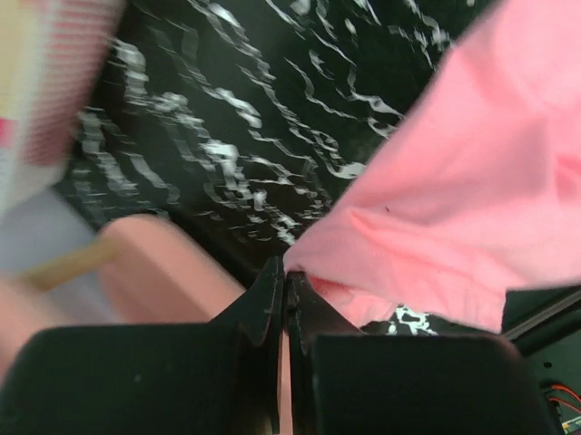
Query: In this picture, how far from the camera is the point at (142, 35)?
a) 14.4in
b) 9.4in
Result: a)
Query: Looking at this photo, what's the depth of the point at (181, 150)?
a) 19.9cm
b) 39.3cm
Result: b)
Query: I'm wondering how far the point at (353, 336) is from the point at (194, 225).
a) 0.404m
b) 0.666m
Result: a)
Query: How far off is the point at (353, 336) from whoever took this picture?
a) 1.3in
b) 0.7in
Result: a)
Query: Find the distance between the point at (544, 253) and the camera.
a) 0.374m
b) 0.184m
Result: b)
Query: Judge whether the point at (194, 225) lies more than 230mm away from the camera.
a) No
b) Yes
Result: b)
